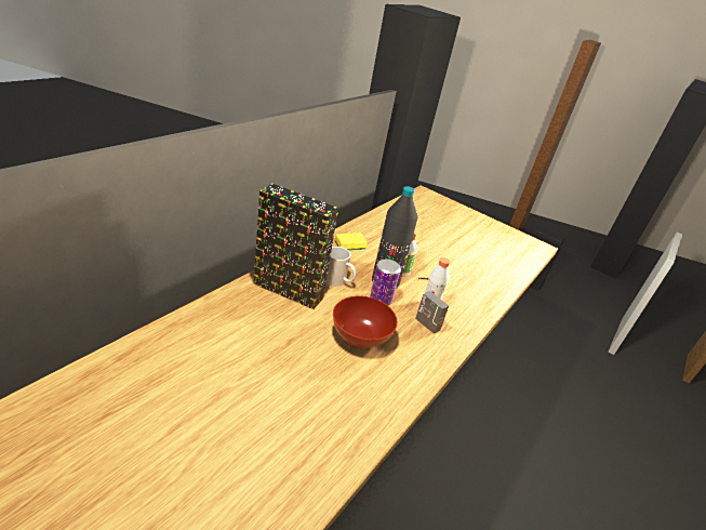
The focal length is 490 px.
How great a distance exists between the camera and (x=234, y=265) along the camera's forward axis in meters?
1.707

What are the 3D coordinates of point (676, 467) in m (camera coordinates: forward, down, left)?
(2.141, 0.911, -1.452)

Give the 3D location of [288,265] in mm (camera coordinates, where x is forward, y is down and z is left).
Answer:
(1286, 1, 169)

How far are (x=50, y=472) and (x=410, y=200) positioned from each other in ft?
3.186

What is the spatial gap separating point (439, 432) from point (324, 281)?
1.123 m

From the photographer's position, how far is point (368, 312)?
1.309 m

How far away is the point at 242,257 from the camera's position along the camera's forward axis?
172.5 centimetres

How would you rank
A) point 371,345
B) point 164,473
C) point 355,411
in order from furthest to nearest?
point 371,345, point 355,411, point 164,473

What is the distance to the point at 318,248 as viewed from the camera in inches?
47.95

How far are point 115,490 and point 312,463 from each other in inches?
13.52

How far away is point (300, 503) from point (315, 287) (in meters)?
0.545

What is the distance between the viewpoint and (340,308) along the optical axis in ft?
4.178

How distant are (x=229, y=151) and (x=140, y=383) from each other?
70.9cm

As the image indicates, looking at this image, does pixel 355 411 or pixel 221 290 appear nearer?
pixel 355 411

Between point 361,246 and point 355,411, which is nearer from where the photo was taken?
point 355,411

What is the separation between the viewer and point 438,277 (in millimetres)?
1337

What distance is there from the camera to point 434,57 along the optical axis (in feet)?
7.370

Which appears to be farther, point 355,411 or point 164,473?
point 355,411

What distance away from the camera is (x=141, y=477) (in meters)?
0.879

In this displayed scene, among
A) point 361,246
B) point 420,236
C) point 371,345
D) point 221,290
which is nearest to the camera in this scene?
point 371,345

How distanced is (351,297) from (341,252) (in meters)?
0.193

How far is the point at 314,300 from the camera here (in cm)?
130.6

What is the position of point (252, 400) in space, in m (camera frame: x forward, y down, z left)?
(1.051, 0.288, 0.213)
